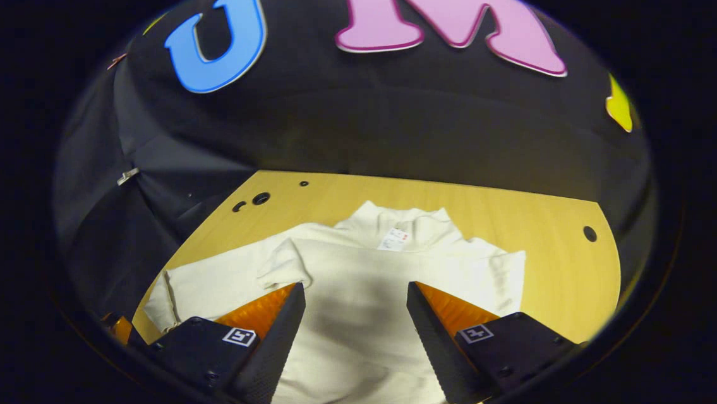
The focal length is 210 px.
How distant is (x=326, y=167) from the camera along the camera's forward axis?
20.28 inches

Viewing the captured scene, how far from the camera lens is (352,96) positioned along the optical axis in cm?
30.1

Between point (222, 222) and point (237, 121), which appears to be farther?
point (222, 222)

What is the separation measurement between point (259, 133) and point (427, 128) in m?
0.375

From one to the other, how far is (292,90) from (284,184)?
0.314 m

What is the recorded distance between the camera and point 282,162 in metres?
0.530

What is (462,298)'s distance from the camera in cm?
23.1

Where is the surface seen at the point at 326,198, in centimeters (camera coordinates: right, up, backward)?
(-7.7, 0.9, -48.2)

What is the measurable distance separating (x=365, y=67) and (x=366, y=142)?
0.601ft

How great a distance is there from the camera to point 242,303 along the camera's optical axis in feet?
0.876

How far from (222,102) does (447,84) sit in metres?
0.460

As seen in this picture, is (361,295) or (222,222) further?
(222,222)

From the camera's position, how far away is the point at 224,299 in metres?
0.270

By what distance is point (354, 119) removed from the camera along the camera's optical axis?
350 mm

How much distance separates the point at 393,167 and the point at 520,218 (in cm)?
32.3

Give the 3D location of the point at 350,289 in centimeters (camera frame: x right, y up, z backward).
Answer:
(-1.1, -14.7, -27.4)

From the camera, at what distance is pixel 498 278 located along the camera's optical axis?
233 mm

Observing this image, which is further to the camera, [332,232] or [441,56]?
[332,232]

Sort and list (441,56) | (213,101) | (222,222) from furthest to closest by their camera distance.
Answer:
(222,222) → (213,101) → (441,56)

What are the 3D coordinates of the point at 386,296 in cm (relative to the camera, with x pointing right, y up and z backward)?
(4.2, -15.2, -25.7)

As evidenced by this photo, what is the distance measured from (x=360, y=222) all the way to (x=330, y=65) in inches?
12.75

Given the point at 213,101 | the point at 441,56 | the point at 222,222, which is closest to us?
the point at 441,56

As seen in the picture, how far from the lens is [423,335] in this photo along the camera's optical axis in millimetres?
92
